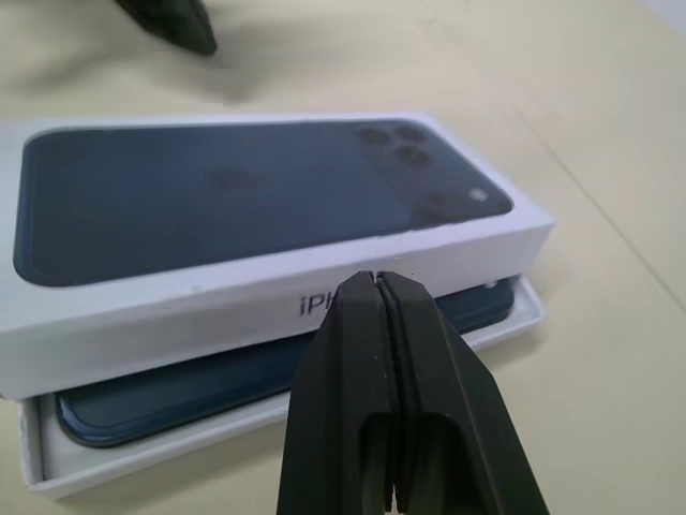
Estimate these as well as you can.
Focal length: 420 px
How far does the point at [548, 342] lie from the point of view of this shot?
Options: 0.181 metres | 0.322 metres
0.181 metres
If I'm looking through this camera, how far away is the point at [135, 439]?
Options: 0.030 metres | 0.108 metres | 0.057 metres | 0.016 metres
0.108 metres
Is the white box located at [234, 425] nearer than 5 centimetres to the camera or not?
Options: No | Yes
No
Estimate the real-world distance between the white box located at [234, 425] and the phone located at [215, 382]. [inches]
0.6 inches
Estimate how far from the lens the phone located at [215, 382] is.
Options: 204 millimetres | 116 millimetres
116 millimetres
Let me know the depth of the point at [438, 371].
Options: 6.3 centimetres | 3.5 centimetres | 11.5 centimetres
6.3 centimetres
